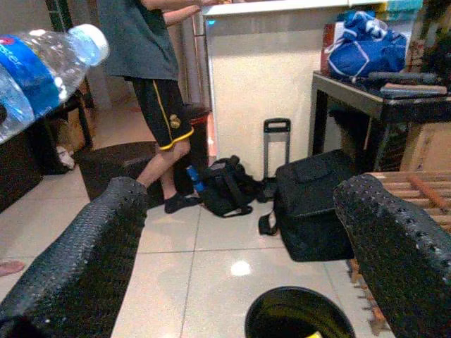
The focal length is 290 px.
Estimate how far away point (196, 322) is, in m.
0.90
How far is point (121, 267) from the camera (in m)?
0.08
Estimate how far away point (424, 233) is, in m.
0.06
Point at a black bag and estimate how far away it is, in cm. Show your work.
Position in the image: (230, 189)
Edges: (208, 167), (249, 212)
Size in the image = √((249 - 208)² + (212 - 167)²) = 61 px
Real size ≈ 29.5 cm
Depth = focal length · real size / size in the image = 290 · 29.5 / 61 = 140.2 cm
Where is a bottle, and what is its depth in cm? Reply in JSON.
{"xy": [44, 65], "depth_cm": 19.0}
